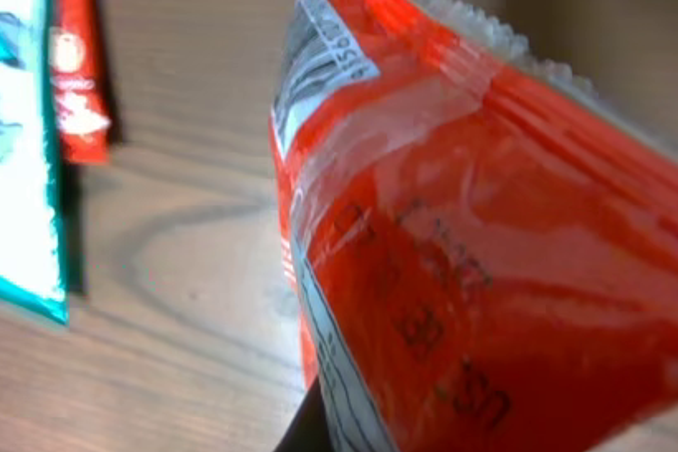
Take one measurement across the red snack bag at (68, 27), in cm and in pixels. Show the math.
Actual size ≈ 1.8 cm
Edge pixels: (53, 29), (94, 24)
Size in pixels = sqrt((94 - 53)^2 + (29 - 24)^2) = 41 px
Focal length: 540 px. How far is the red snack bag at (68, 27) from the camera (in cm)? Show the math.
Distance = focal length * actual size / size in pixels = 540 * 1.8 / 41 = 23.7 cm
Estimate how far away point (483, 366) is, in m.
0.061
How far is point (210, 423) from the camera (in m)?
0.271
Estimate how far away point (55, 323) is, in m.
0.289
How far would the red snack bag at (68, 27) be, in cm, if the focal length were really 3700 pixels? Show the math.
Distance = focal length * actual size / size in pixels = 3700 * 1.8 / 41 = 162.4 cm
